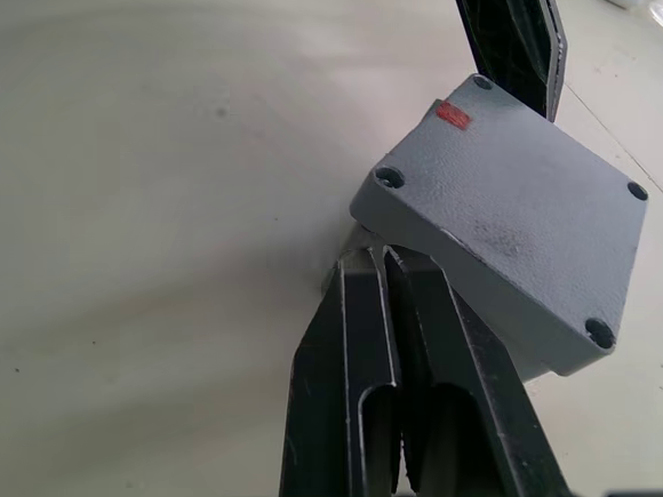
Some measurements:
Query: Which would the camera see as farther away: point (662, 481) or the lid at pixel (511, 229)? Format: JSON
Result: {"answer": "point (662, 481)"}
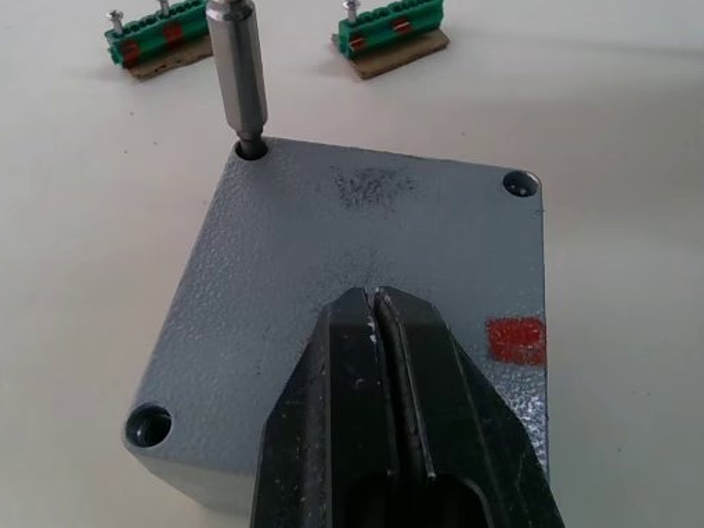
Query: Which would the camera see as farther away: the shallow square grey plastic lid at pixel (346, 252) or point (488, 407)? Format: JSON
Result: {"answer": "shallow square grey plastic lid at pixel (346, 252)"}
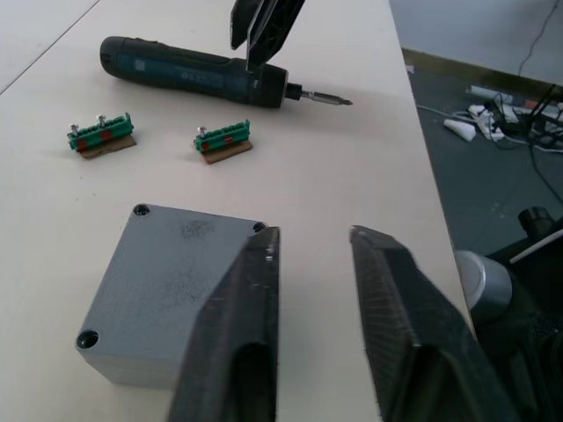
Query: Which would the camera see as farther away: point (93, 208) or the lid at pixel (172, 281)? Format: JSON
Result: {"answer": "point (93, 208)"}
